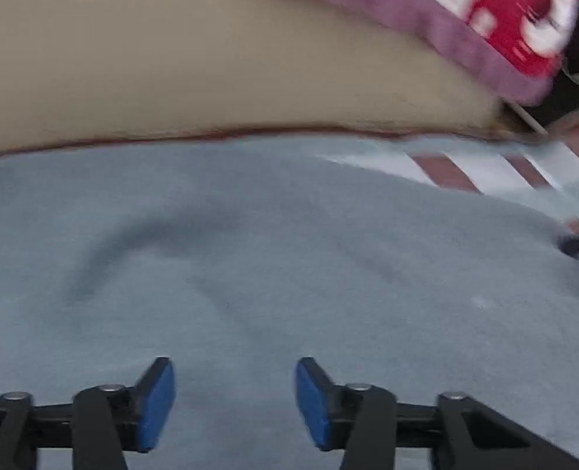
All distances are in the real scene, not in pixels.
Please give distance of pixel x=184, y=427 from pixel x=64, y=164.
Estimated: 8.4 inches.
What's the range from the camera to pixel x=184, y=427?
About 7.8 inches.
How far does pixel x=22, y=417 lie from the point of view of this shot?
The camera is 3.0 inches from pixel x=22, y=417.
